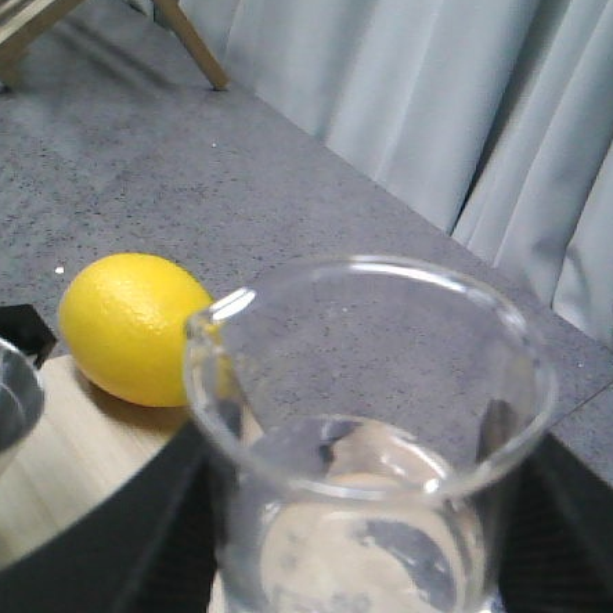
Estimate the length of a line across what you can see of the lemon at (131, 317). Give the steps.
Actual size ≈ 6.7 cm
Opposite edges: (112, 394), (148, 253)
Size in pixels = √((148 - 112)² + (394 - 253)²) = 146 px
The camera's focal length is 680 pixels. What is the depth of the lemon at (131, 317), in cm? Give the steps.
Distance = focal length · actual size / size in pixels = 680 · 6.7 / 146 = 31.2 cm
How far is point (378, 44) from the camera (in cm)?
70.4
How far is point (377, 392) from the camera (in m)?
0.13
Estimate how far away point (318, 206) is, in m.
0.62
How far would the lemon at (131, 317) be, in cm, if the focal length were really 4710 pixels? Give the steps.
Distance = focal length · actual size / size in pixels = 4710 · 6.7 / 146 = 216.1 cm
